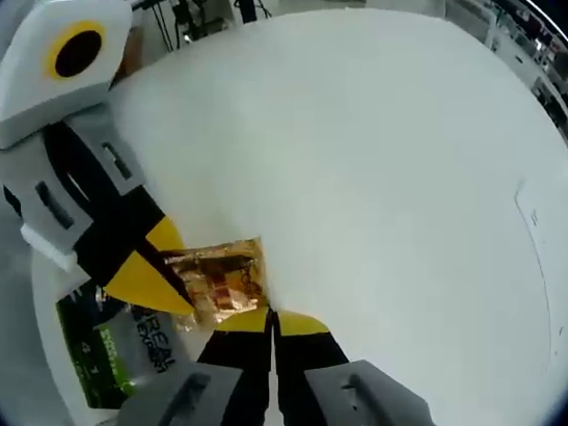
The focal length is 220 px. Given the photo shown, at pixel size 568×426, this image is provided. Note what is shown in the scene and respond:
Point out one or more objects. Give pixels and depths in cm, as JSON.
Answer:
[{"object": "white table", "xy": [382, 150], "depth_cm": 15.7}, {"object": "crinkled gold foil sachet", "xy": [218, 274], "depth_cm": 10.1}]

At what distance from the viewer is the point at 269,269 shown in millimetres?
131

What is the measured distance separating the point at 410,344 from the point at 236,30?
1.442 ft

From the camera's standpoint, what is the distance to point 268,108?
18.0 centimetres

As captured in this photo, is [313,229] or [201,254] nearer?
[201,254]

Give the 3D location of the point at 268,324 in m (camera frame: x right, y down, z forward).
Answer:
(-0.007, 0.050, 0.089)

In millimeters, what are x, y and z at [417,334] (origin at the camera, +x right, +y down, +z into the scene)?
(89, 79, 109)

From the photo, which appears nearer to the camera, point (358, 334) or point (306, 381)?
point (306, 381)

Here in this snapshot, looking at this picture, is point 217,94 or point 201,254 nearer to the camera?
point 201,254

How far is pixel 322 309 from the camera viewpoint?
0.121 m

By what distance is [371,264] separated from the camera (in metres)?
0.128

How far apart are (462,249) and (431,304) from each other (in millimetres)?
51

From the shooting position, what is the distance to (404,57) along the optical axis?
0.213 meters

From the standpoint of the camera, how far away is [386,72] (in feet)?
0.647

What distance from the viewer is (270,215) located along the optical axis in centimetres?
14.4

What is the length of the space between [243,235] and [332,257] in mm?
58

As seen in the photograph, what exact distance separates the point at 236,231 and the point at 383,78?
0.221 m

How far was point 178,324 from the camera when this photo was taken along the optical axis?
11.6 centimetres
